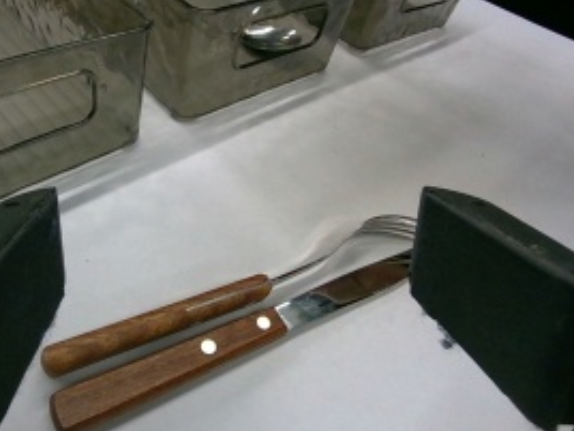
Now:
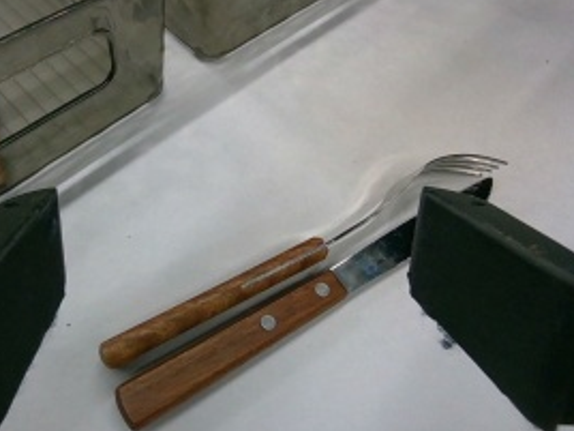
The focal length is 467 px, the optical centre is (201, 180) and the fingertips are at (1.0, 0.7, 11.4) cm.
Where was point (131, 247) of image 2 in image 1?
[88, 270]
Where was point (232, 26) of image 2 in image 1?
[206, 94]
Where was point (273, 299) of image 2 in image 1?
[217, 326]
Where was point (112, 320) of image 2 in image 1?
[60, 331]
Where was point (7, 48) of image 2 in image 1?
[1, 70]
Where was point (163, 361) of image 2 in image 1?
[104, 372]
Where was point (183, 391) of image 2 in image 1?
[118, 402]
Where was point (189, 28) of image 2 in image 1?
[168, 92]
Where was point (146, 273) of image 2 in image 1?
[99, 293]
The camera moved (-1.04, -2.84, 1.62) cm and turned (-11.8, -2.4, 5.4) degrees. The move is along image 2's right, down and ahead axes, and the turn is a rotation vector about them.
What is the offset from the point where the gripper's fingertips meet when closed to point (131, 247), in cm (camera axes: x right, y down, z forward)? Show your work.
In image 1: (88, 270)
Lens distortion: small
With the camera's turn undone = (88, 270) rotated by (11.8, 2.4, -5.4) degrees = (115, 181)
Parallax in y = 181 - 247 = -66 px
Pixels from centre = 181 - 180 = 1 px
Depth = (focal length * move down - pixels from centre * move ahead) / parallax = (467 * (-2.84) - 1 * 1.62) / (-66) = (-1326.28 - 1.62) / (-66) = -1327.9 / (-66) = 20.1 cm
Right of the camera = (x - centre x) * depth / focal length = (131 - 201) * 20.1 / 467 = -3.0 cm
Down from the camera = (y - centre y) * depth / focal length = (247 - 180) * 20.1 / 467 = 2.9 cm
Offset = (right, down, depth) - fingertips = (-3.0, 2.9, 20.1) - (1.0, 0.7, 11.4) = (-4.0, 2.2, 8.7) cm
Between the fingers? no
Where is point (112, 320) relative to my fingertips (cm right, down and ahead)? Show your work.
In image 1: (60, 331)
Lens distortion: small
With the camera's turn undone = (60, 331) rotated by (11.8, 2.4, -5.4) degrees = (97, 240)
Parallax in y = 240 - 320 = -80 px
Pixels from centre = 240 - 180 = 60 px
Depth = (focal length * move down - pixels from centre * move ahead) / parallax = (467 * (-2.84) - 60 * 1.62) / (-80) = (-1326.28 - 97.2) / (-80) = -1423.48 / (-80) = 17.8 cm
Right of the camera = (x - centre x) * depth / focal length = (112 - 201) * 17.8 / 467 = -3.4 cm
Down from the camera = (y - centre y) * depth / focal length = (320 - 180) * 17.8 / 467 = 5.3 cm
Offset = (right, down, depth) - fingertips = (-3.4, 5.3, 17.8) - (1.0, 0.7, 11.4) = (-4.4, 4.6, 6.4) cm
Between the fingers? no
